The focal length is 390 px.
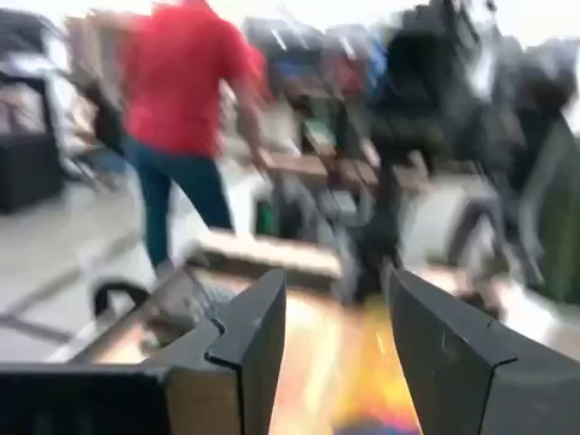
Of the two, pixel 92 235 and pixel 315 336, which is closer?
pixel 315 336

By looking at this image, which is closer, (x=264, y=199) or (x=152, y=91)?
(x=152, y=91)

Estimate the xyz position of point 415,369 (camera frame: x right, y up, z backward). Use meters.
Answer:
(0.028, -0.034, -0.086)

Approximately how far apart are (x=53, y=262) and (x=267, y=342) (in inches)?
115.25

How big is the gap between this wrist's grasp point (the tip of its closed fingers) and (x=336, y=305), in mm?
645

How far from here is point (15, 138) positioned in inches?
123.58

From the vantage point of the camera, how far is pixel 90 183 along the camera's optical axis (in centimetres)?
393.8

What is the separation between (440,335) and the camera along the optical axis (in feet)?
0.24

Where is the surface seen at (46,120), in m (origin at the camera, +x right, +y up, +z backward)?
(-2.324, 0.929, -3.829)

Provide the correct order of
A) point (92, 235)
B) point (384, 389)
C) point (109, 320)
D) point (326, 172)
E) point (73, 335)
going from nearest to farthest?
point (384, 389), point (109, 320), point (326, 172), point (73, 335), point (92, 235)

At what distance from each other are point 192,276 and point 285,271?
19.2 cm

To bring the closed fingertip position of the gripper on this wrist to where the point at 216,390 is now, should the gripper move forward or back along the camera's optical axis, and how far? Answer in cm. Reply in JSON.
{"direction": "back", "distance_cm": 6.2}

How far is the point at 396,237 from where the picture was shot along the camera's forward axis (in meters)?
0.68

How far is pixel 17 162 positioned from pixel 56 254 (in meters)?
0.94

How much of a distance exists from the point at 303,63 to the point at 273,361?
5.51 meters

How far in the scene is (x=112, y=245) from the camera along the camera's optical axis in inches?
112.04

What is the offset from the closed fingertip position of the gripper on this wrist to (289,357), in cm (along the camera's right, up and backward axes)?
(-1.6, -19.2, -48.5)

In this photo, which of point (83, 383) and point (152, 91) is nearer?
point (83, 383)

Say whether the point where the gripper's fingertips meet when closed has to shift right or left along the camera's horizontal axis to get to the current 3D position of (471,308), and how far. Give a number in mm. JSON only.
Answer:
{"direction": "right", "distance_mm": 23}

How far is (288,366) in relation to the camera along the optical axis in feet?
1.88

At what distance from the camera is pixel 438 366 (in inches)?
2.97

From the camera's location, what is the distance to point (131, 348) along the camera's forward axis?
0.59m

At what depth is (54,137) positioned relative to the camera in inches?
132.91

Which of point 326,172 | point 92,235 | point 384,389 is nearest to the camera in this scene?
point 384,389

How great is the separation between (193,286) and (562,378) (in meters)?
0.69

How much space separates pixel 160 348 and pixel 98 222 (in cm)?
293.8

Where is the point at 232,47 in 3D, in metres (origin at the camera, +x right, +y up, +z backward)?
(-0.215, 0.639, -1.485)
